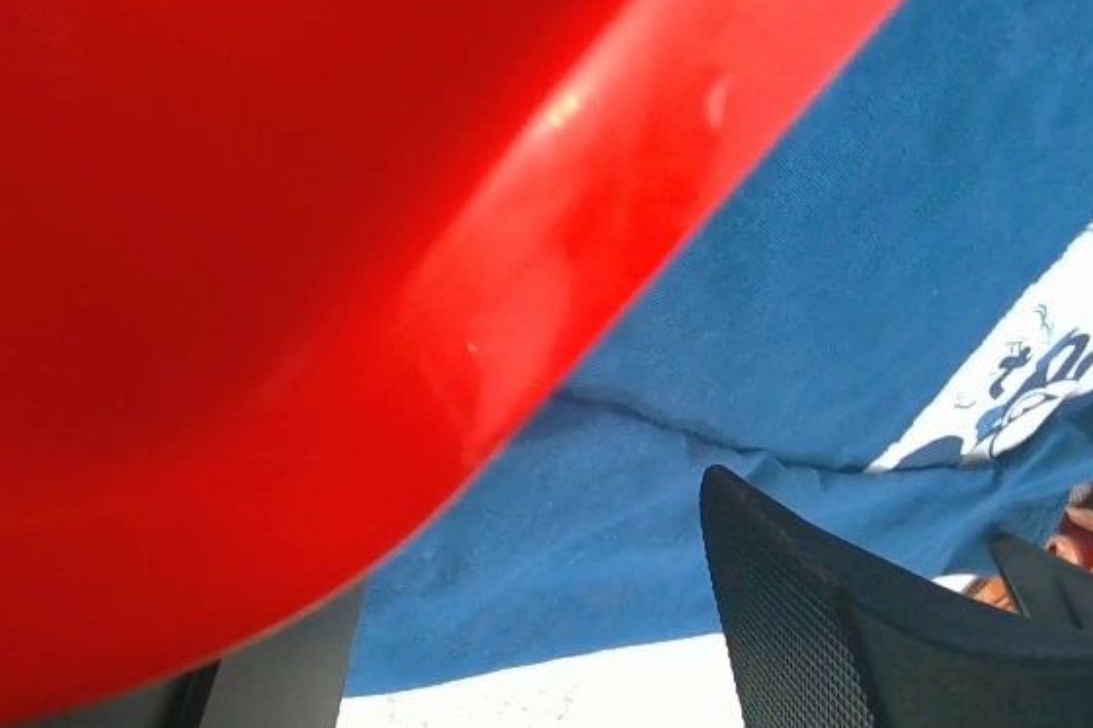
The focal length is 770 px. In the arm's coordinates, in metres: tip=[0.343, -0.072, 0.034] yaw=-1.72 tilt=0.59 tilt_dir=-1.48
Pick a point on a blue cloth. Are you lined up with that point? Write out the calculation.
Blue cloth: pixel (1012, 102)
Spot straight below the gripper: (487, 422)
Gap right in the picture ~ 0.146 m
Gap up in the picture ~ 0.040 m
Picture right, in the arm's axes = (cos(yaw), sin(yaw)) = (cos(-1.72), sin(-1.72)) = (-0.149, -0.989)
Picture up, in the arm's axes = (-sin(yaw), cos(yaw)) = (0.989, -0.149)
Move = gap right * picture right + gap up * picture up = 0.146 * (-0.149, -0.989) + 0.040 * (0.989, -0.149) = (0.018, -0.150) m
Goal = tip + move = (0.343, -0.072) + (0.018, -0.150) = (0.361, -0.222) m
Length of the move = sqrt(0.018**2 + (-0.150)**2) = 0.151 m
Lined up (within 0.02 m)? 0.151 >= 0.02, so no
